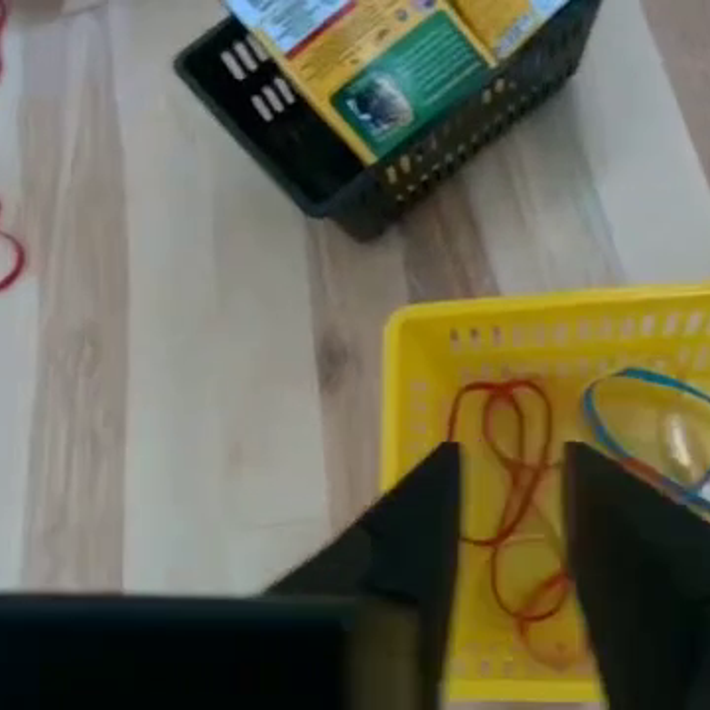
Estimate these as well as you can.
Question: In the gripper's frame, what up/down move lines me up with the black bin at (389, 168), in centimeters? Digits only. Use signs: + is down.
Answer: -3.8

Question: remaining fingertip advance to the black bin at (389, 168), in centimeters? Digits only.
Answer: 15.4

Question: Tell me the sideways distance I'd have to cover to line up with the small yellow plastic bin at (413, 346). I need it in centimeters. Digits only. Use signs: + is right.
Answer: -2.3

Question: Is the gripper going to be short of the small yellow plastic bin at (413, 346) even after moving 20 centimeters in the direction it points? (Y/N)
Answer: N.

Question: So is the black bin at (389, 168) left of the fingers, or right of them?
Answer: left

